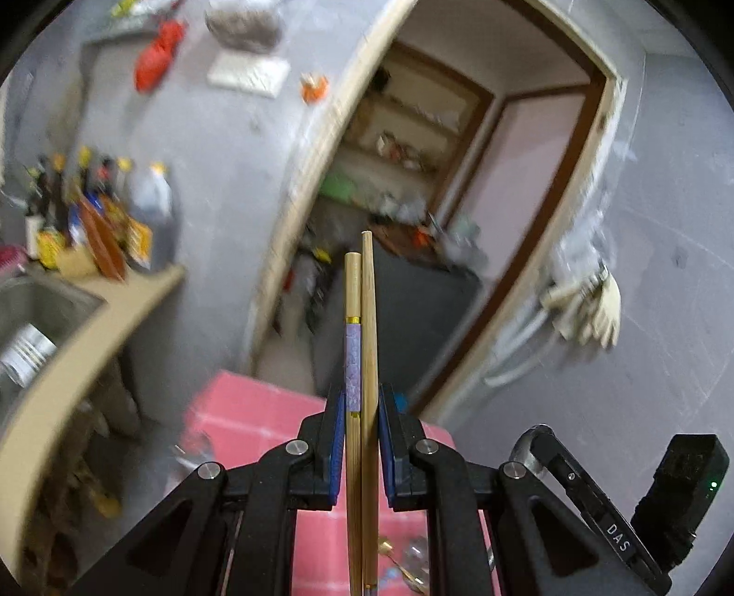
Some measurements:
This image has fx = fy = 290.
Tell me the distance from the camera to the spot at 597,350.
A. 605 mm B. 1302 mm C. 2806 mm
A.
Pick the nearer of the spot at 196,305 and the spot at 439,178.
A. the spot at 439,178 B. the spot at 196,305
B.
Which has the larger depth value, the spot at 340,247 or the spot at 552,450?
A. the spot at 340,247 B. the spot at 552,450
A.
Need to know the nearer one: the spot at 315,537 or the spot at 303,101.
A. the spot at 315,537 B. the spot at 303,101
A.
